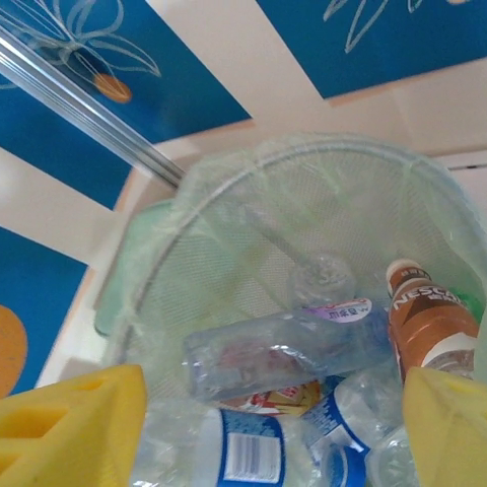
(1) Current distance from fingertips to the blue label at pixel (x=254, y=441) (inches)? Round it. Leave out the unit.
Solution: 7
